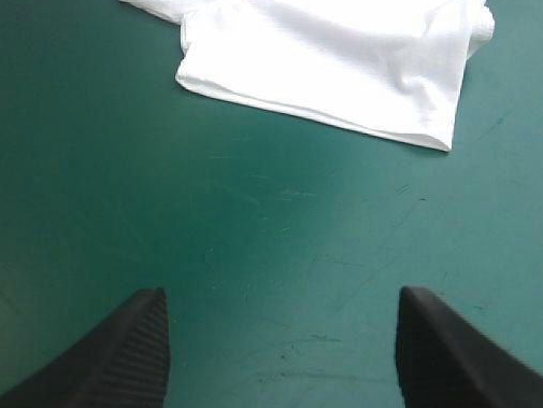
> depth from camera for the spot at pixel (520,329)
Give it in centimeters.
about 27.6 centimeters
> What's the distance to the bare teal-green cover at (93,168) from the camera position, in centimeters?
about 32.5 centimeters
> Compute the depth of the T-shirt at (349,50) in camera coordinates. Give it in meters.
about 0.368 meters
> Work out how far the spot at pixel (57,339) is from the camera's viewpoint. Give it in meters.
about 0.273 meters
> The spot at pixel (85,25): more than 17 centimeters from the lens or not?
yes
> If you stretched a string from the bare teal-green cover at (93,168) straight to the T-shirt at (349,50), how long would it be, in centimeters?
about 19.0 centimeters
